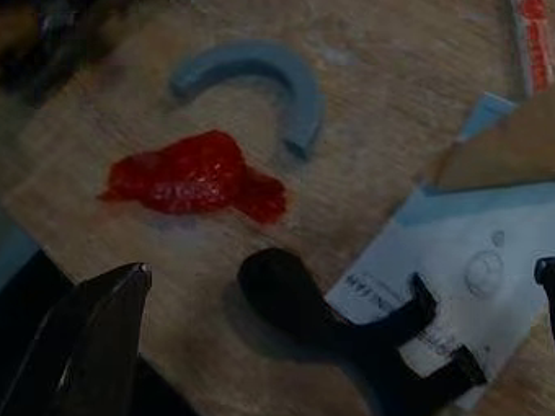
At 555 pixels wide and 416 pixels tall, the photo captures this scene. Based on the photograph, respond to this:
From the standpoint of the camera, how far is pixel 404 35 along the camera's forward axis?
240 millimetres

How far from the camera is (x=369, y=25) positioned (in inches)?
9.69

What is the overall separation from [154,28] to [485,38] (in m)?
0.14

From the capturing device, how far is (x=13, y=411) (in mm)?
74

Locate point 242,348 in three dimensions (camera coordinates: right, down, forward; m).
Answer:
(-0.010, 0.042, 0.203)

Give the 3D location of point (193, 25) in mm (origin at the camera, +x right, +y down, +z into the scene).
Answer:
(-34, -75, 272)

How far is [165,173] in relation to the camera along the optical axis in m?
0.23

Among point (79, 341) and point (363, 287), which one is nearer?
point (79, 341)

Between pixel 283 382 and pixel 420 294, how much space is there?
0.05 m

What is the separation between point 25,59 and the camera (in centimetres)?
27.7

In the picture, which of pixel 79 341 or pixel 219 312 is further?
pixel 219 312

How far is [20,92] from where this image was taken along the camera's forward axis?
0.928 feet

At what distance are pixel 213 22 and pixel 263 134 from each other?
63mm

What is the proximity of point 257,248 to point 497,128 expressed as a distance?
0.275 ft

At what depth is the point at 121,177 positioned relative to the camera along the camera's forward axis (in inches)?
9.49

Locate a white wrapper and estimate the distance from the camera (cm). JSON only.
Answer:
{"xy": [508, 247], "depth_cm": 18.9}

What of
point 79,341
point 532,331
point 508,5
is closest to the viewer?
point 79,341

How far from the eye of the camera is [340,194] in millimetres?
217
